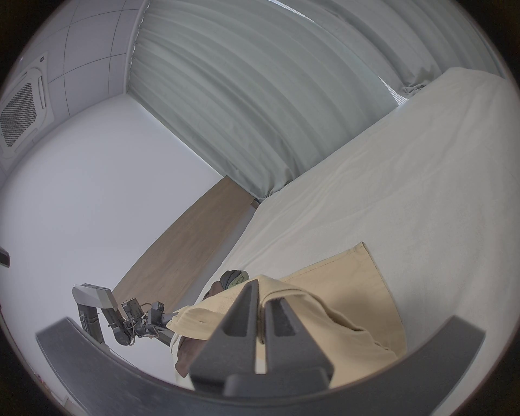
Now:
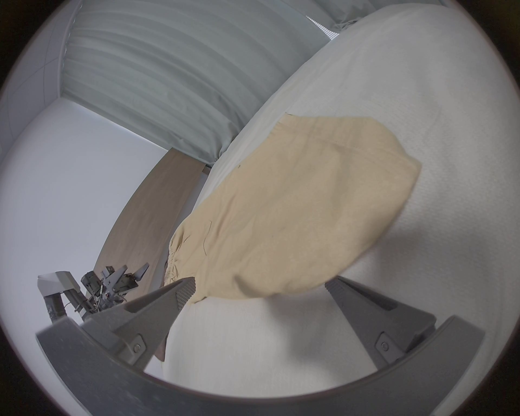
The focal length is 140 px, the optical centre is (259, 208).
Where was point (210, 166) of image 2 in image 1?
[258, 200]
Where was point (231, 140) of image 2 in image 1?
[284, 184]
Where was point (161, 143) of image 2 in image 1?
[217, 168]
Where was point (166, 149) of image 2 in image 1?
[221, 175]
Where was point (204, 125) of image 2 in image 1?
[262, 164]
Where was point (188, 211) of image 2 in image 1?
[230, 241]
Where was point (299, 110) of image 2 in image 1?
[373, 232]
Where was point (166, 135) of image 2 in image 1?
[224, 163]
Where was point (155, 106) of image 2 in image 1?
[219, 134]
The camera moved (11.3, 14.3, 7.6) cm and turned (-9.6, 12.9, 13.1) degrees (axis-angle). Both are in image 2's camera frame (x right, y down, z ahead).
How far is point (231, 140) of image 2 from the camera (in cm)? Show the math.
In image 1: (284, 184)
Lens distortion: too large to triangulate
Estimated depth ≈ 110.8 cm
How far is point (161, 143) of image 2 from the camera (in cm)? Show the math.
In image 1: (217, 168)
Lens distortion: too large to triangulate
Estimated depth ≈ 111.6 cm
